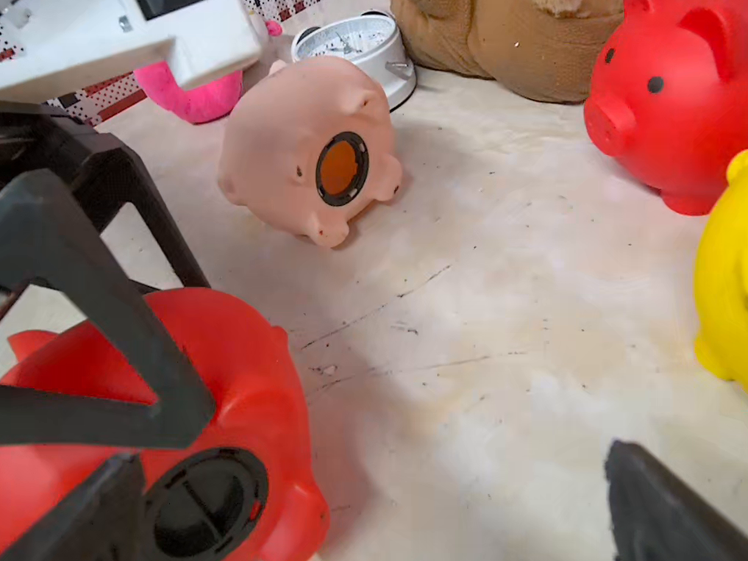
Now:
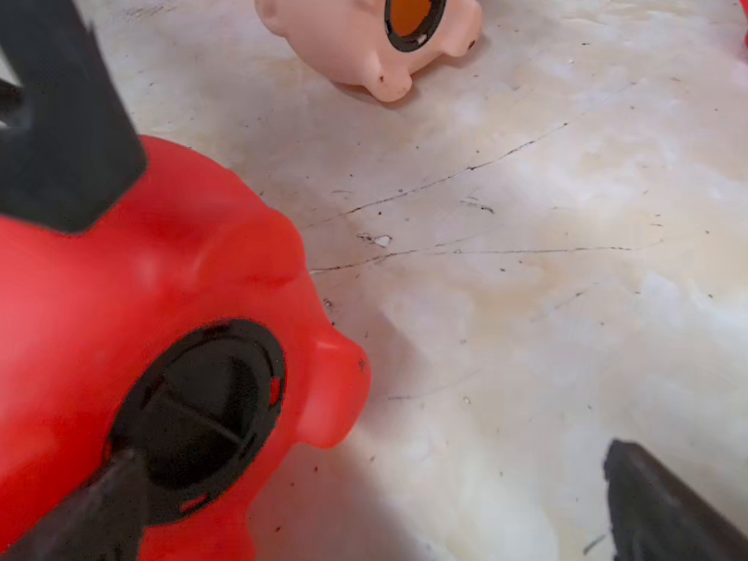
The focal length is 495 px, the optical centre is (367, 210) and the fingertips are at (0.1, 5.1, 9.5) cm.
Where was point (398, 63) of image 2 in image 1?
[334, 216]
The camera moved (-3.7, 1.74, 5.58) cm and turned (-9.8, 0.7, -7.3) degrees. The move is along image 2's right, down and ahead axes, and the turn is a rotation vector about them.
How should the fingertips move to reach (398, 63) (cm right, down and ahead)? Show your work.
In image 1: (334, 216)
Lens distortion: small
With the camera's turn undone = (334, 216) rotated by (9.8, -0.7, 7.3) degrees = (332, 126)
Disparity in x = 332 - 398 = -66 px
Pixels from centre = 332 - 367 = -35 px
Depth = (focal length * move right - pixels from centre * move ahead) / disparity = (495 * (-3.7) - (-35) * 5.58) / (-66) = (-1831.5 - (-195.3)) / (-66) = -1636.2 / (-66) = 24.8 cm
Right of the camera ≈ 1.5 cm
Down from the camera ≈ -6.8 cm
Offset = (right, down, depth) - fingertips = (1.5, -6.8, 24.8) - (0.1, 5.1, 9.5) = (1.4, -11.9, 15.3) cm
Is that point where the fingertips would close? no
